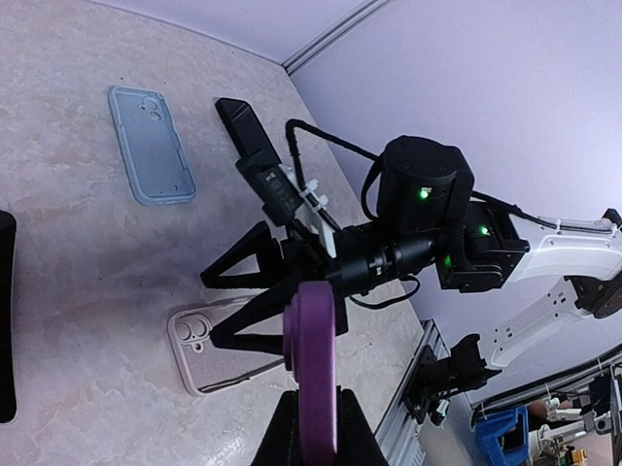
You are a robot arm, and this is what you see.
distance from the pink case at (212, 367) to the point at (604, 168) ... 79 cm.
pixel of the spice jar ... Spice jar not found.
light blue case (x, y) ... (151, 147)
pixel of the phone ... (313, 358)
